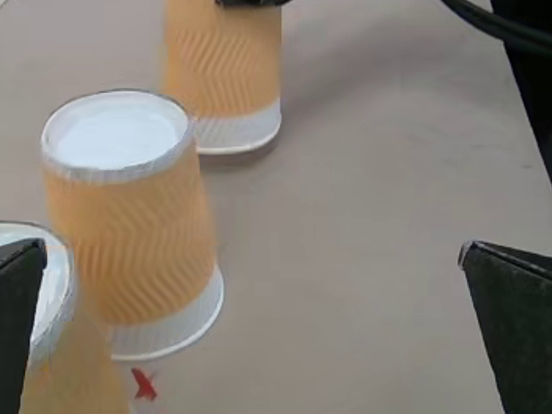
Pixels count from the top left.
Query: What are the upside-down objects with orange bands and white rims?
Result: Disposable cups
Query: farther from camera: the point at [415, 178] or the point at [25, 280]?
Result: Looks like the point at [415, 178].
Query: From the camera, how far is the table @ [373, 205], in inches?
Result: About 12.8 inches.
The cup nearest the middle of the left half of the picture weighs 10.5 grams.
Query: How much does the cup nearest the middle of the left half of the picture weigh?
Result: It weighs 10.5 grams.
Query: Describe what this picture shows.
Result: Three upside-down cups with orange wavy-textured bands stand on a pale surface near a small red X, with dark gripper fingers at the left and right edges.
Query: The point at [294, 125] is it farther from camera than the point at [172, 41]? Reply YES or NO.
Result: YES
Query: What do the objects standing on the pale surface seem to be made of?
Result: They seem to be made of paper or cardboard.
